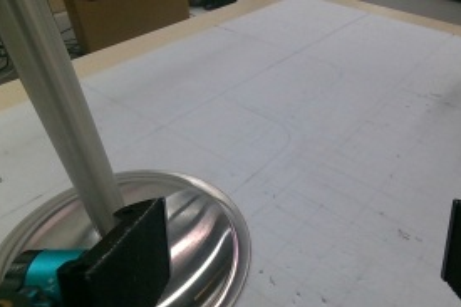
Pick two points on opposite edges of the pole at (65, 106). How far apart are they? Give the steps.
Actual size ≈ 1.9 cm
Edges: (40, 119), (84, 97)
Size in pixels = sqrt((84 - 40)^2 + (119 - 97)^2) = 49 px
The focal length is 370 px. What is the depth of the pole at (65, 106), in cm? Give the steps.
Distance = focal length * actual size / size in pixels = 370 * 1.9 / 49 = 14.3 cm
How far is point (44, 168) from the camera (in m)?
0.269
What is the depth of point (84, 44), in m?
1.626
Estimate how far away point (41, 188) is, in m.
0.254
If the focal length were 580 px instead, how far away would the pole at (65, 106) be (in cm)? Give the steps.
Distance = focal length * actual size / size in pixels = 580 * 1.9 / 49 = 22.5 cm
